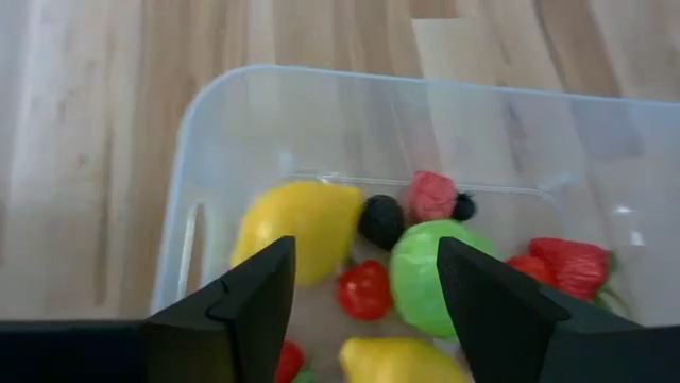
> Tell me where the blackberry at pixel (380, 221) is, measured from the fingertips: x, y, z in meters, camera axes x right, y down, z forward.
(0.007, -0.007, 0.049)
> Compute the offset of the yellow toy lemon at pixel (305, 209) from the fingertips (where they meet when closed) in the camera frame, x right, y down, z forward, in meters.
(-0.024, -0.014, 0.021)
